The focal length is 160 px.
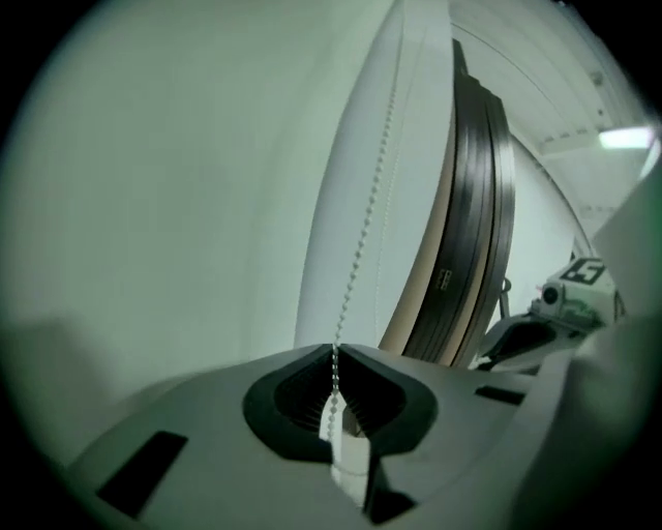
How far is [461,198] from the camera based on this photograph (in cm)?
33.6

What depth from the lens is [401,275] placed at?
32.5 centimetres

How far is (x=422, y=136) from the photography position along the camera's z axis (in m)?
0.233

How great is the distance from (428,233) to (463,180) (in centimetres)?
19.6

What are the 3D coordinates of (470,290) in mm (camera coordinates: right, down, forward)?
(570, 102, 522)

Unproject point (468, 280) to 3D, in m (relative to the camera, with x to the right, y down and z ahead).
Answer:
(0.532, 0.056, 0.500)

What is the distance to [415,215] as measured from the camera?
28.5cm

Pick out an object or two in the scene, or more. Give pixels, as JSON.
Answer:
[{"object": "bead chain", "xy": [357, 254]}]

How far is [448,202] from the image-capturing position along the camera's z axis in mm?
341

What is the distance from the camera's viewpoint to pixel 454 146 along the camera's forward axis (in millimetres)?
294

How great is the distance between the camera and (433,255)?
1.280ft

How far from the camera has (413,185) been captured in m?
0.263
